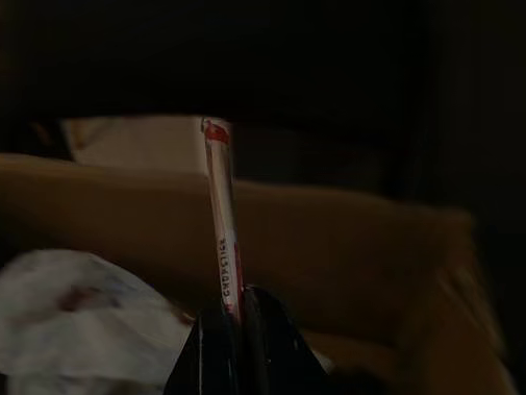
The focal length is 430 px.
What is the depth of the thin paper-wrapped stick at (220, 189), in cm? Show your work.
Physical size ≈ 4.7 cm
Endpoints: (215, 119), (231, 315)
Apparent size = sqrt((231 - 215)^2 + (315 - 119)^2) = 197 px
Distance = focal length * physical size / apparent size = 430 * 4.7 / 197 = 10.3 cm
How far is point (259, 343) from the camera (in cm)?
7.7
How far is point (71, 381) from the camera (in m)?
0.30
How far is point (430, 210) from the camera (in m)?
0.29
